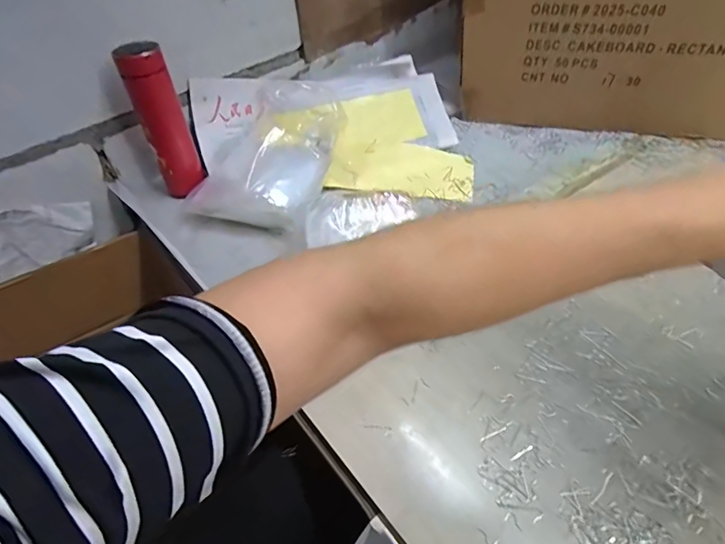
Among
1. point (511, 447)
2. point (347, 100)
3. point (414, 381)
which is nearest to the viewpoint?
point (511, 447)

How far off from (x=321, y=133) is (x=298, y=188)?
0.173 m

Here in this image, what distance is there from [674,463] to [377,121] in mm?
685

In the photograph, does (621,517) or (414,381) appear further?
(414,381)

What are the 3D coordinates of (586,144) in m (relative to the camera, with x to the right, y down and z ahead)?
(0.401, -0.228, 0.849)

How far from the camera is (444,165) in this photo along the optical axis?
83.1 cm

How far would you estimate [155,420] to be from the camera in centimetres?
19.3

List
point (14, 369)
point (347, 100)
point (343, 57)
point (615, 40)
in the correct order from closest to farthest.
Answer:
point (14, 369)
point (615, 40)
point (347, 100)
point (343, 57)

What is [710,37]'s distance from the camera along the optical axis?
2.399 feet

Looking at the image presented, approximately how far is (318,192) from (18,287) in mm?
454

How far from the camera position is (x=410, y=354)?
52.7 cm

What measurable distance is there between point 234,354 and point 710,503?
0.432 m

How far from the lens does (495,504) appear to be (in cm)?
41.6

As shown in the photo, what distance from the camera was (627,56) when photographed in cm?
78.5

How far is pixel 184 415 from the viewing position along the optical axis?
0.200m

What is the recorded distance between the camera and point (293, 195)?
0.713m

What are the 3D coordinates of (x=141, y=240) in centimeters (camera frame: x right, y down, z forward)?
(-35.5, -5.0, 76.4)

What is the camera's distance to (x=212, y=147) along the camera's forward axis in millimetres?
869

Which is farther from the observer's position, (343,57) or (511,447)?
(343,57)

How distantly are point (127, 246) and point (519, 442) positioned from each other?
2.051 feet

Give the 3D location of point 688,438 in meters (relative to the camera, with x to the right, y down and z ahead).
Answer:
(0.302, 0.154, 0.440)

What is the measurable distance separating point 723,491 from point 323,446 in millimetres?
346

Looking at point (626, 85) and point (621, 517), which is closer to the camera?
point (621, 517)
